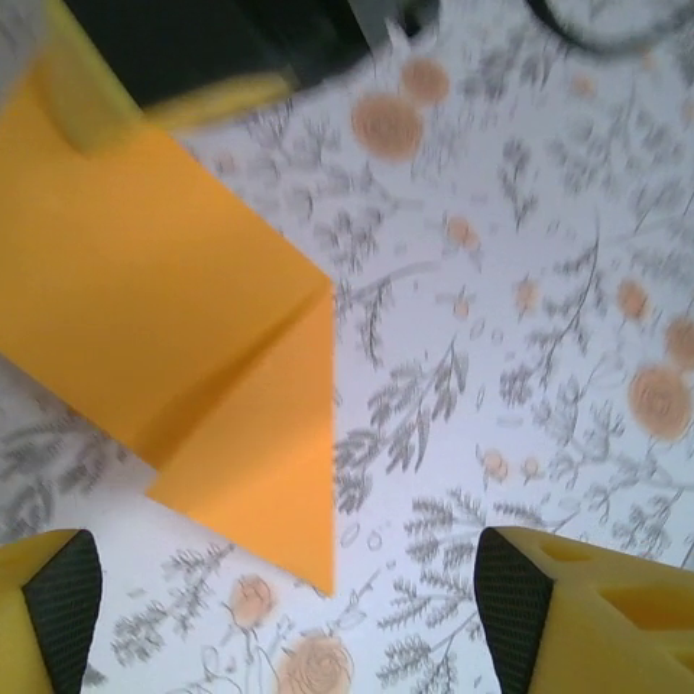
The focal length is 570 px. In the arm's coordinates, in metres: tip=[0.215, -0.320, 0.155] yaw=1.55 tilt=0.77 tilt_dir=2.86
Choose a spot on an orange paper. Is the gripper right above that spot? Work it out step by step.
Orange paper: at (113, 271)
Spot straight below the gripper: (207, 534)
Error right in the picture ≈ -0.036 m
Error up in the picture ≈ 0.079 m
Picture right, in the arm's axes = (cos(yaw), sin(yaw)) = (cos(1.55), sin(1.55)) = (0.021, 1.000)
Picture up, in the arm's axes = (-sin(yaw), cos(yaw)) = (-1.000, 0.021)
Move = error right × picture right + error up × picture up = -0.036 × (0.021, 1.000) + 0.079 × (-1.000, 0.021) = (-0.080, -0.034) m
New position = tip + move = (0.215, -0.320) + (-0.080, -0.034) = (0.135, -0.354) m
Length of the move = √((-0.080)² + (-0.034)²) = 0.087 m
Lined up (within 0.02 m)? 0.087 ≥ 0.02, so no
